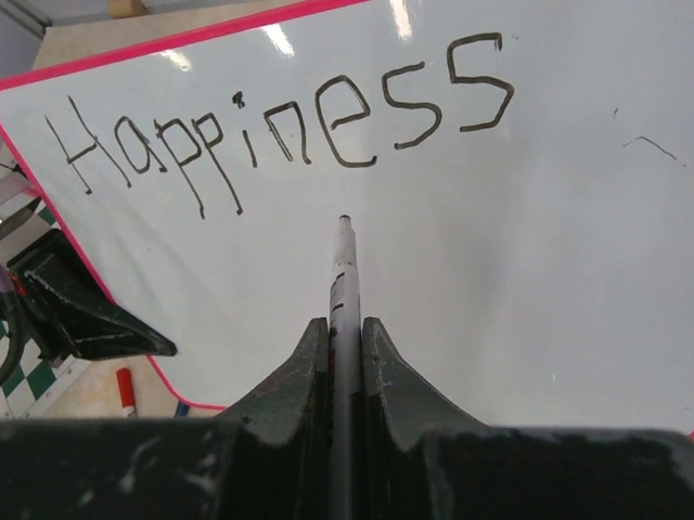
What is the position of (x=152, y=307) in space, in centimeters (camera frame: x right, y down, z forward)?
(-15.2, 3.7, 37.2)

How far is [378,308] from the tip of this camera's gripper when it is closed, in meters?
0.149

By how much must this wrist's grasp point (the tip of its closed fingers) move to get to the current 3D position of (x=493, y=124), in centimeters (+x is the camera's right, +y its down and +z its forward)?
(6.6, -8.4, 6.4)

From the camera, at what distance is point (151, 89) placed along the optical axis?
10.21 inches

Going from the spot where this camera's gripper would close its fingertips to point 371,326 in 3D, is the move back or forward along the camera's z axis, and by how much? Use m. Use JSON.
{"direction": "back", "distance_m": 0.025}

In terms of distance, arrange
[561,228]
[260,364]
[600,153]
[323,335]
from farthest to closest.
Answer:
[260,364] > [561,228] > [600,153] > [323,335]

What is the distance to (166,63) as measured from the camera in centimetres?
24.7

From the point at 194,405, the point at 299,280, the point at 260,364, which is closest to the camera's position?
the point at 299,280

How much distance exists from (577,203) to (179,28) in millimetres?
606

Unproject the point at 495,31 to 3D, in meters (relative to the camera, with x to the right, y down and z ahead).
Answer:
(0.062, -0.095, 0.192)

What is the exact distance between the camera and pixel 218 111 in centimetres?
25.4

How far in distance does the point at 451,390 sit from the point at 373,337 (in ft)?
0.733

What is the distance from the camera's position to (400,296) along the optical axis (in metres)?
0.286

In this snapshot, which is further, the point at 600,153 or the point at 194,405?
the point at 194,405

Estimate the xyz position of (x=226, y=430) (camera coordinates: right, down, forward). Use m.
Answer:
(-0.009, 0.012, 0.033)

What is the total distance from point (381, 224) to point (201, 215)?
11.8 centimetres

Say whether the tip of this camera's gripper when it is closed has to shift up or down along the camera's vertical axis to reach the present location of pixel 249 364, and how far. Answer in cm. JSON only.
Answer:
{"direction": "down", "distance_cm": 6.2}

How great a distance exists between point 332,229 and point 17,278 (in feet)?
0.807

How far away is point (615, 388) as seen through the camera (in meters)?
0.270

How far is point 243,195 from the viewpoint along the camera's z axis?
0.282 meters

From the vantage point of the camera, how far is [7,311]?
0.928ft

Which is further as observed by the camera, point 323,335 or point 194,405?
point 194,405

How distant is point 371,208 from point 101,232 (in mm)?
206

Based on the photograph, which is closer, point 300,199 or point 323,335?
point 323,335

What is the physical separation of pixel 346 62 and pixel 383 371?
169 millimetres

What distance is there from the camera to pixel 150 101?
0.264 metres

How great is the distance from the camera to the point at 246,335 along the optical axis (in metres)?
0.355
